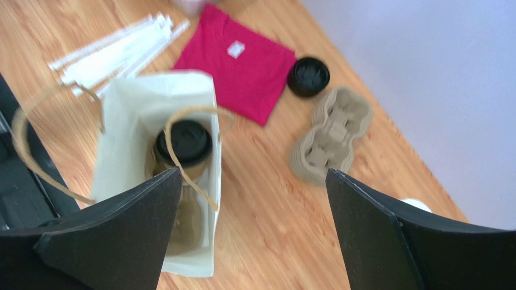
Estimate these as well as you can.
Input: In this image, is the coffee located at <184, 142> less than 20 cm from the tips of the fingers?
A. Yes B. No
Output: B
